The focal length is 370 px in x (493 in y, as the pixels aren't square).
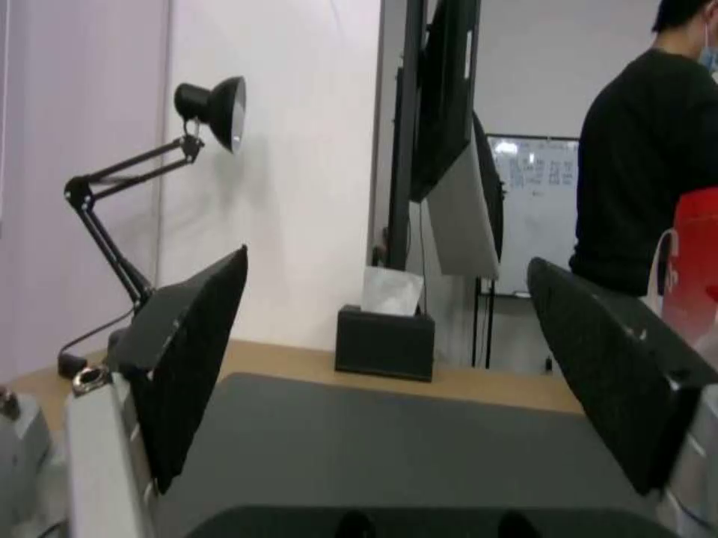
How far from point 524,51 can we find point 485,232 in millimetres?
1660

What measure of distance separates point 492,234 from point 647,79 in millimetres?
843

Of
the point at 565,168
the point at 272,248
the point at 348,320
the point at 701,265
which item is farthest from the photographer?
the point at 565,168

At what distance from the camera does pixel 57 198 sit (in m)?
0.895

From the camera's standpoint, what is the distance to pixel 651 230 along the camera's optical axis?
108.5cm

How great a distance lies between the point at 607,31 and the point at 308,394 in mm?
3301

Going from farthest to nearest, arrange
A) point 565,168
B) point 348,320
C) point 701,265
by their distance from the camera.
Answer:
point 565,168
point 348,320
point 701,265

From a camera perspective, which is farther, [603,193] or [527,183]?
[527,183]

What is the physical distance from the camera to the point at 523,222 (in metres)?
2.737

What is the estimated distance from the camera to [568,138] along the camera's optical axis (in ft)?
8.981

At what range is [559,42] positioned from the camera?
2.770m

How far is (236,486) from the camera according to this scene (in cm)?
35.7

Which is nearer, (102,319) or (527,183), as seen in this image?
(102,319)

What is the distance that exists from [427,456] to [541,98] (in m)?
2.935

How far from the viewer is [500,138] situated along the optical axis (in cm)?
270.6

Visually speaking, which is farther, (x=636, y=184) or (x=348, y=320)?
(x=636, y=184)

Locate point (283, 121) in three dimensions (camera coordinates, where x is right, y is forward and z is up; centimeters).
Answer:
(-18.1, 89.0, 27.9)

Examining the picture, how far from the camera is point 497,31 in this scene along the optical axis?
2818 millimetres

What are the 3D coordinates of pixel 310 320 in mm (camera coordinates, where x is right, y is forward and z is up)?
(-114, 890, -88)

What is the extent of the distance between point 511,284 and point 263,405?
8.463ft

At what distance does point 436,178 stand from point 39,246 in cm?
108.2

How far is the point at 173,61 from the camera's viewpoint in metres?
0.899

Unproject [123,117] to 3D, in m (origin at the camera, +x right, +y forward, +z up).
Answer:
(-0.573, 0.882, 0.286)
